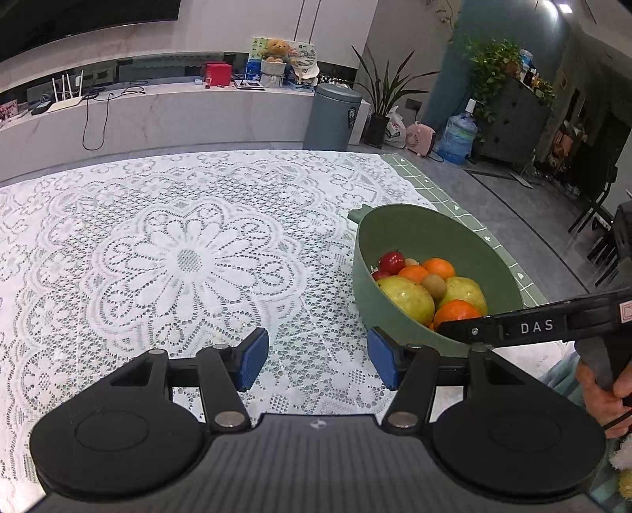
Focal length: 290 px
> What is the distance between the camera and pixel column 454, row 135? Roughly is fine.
It's about 81 in away.
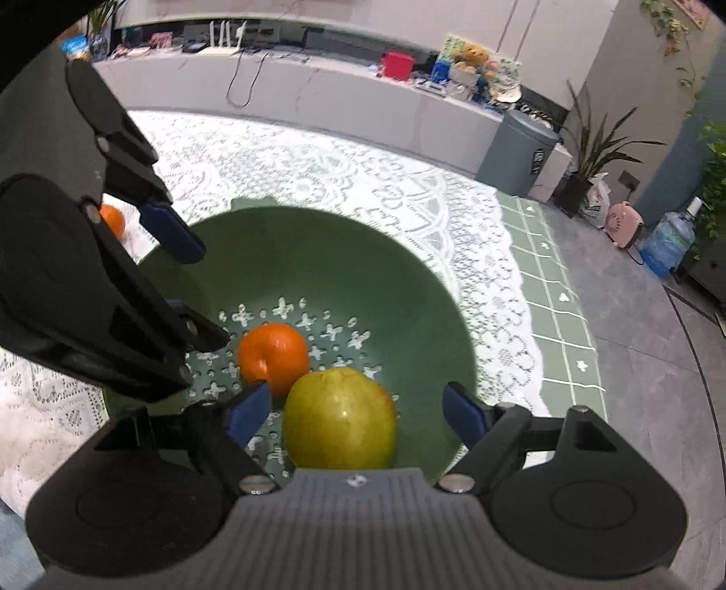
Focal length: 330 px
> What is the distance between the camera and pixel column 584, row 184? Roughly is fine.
It's about 56 in away.
